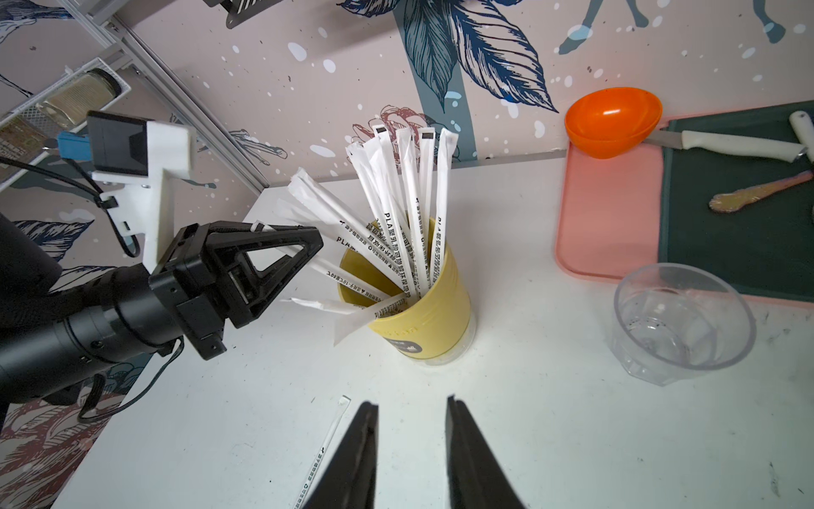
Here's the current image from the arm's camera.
### How far is the fingertip position from the yellow cup (cm)? Answer in a sentence.
The yellow cup is 17.9 centimeters away.

